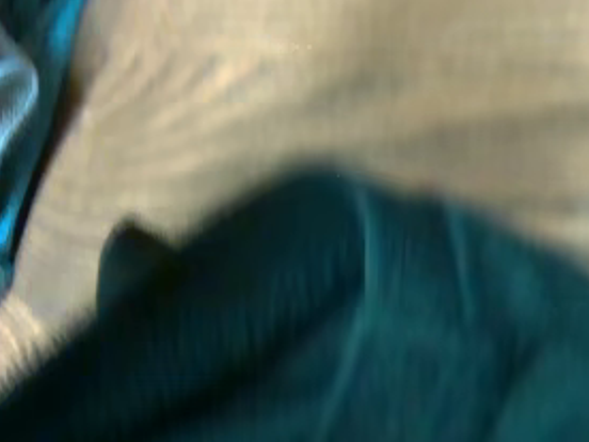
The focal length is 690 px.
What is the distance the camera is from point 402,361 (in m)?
0.149

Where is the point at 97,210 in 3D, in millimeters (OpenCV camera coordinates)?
(-79, -4, 302)

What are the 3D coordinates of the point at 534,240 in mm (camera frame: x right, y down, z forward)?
(49, 4, 137)

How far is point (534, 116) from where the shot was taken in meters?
0.145

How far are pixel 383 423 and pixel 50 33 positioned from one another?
28.8 cm

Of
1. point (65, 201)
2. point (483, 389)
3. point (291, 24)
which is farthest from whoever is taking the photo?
point (65, 201)

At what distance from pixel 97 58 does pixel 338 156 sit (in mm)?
189

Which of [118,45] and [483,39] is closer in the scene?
[483,39]

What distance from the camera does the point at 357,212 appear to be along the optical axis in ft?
0.556

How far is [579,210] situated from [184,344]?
96mm

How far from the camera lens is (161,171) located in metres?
0.268

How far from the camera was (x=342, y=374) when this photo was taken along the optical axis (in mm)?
161

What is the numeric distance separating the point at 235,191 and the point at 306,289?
0.067 m

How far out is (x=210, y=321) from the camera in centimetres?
17.0

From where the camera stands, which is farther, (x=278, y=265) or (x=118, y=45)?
(x=118, y=45)

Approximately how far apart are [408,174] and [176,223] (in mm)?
106

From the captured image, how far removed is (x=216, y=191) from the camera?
23.5 centimetres

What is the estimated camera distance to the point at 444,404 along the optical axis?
0.458ft

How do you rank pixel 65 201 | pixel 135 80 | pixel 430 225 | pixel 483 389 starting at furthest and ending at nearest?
pixel 65 201 > pixel 135 80 > pixel 430 225 > pixel 483 389

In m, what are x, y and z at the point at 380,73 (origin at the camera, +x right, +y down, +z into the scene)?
(0.024, -0.039, 0.187)

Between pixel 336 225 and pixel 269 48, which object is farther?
pixel 269 48

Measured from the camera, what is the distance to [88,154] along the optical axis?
32.1 cm
